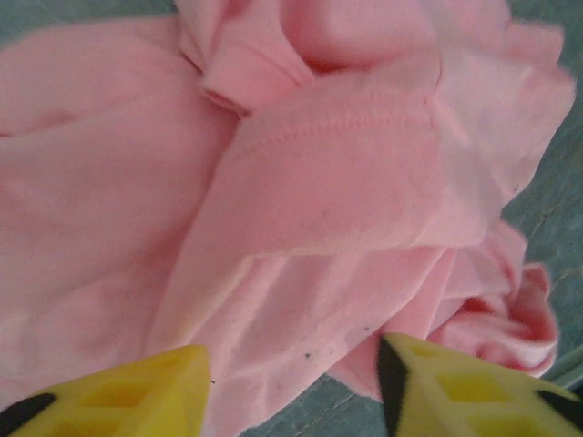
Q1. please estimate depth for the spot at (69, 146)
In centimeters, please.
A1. The spot at (69, 146) sits about 14.5 cm away.

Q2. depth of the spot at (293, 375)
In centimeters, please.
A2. Maybe 15.9 cm.

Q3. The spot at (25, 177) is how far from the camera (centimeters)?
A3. That's 14.2 cm.

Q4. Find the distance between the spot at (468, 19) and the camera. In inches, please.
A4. Maybe 7.5 in.

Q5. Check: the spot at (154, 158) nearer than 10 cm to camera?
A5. no

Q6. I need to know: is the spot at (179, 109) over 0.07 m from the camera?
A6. yes

